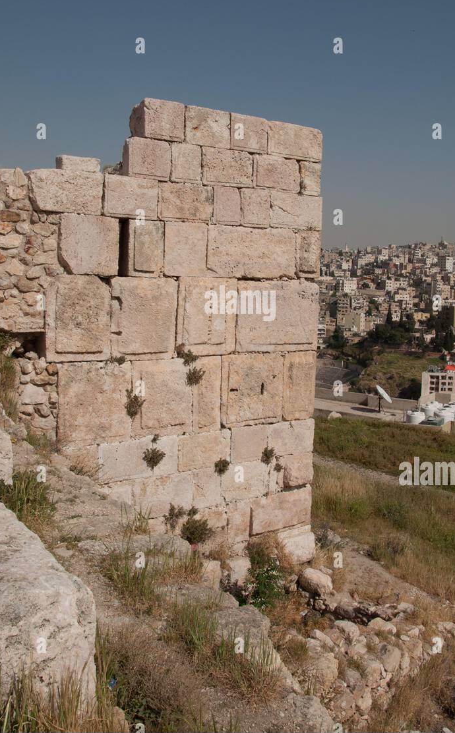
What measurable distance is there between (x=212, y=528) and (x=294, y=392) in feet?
5.09

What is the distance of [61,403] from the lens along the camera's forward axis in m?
5.16

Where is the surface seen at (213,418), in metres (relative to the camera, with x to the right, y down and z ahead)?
(-0.13, 0.49, 5.89)

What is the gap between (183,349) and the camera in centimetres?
562

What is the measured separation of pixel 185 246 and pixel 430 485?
7913 mm

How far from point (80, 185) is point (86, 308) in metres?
1.00

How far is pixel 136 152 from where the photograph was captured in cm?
519

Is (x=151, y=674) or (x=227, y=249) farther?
(x=227, y=249)

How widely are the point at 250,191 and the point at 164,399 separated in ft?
6.87

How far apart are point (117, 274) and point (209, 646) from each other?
10.7 feet

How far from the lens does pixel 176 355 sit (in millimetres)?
5634

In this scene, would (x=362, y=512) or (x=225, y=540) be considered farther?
(x=362, y=512)

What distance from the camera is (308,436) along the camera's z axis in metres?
6.52

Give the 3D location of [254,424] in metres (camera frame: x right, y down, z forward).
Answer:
(0.27, 0.57, 6.17)

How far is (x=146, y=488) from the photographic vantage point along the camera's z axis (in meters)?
5.57

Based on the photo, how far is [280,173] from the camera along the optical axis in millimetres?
5932

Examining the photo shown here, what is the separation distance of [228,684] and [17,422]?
2.90 meters

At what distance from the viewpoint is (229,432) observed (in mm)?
6006

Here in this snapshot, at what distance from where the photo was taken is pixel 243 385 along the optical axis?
6008 mm

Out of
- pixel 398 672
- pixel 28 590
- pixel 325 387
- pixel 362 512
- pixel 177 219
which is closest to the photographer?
pixel 28 590

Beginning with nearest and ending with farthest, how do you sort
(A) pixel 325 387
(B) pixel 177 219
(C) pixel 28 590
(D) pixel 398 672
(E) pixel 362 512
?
(C) pixel 28 590 < (D) pixel 398 672 < (B) pixel 177 219 < (E) pixel 362 512 < (A) pixel 325 387

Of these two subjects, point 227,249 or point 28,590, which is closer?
point 28,590

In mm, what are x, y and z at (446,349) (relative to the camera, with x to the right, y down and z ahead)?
(23275, -1873, 65774)
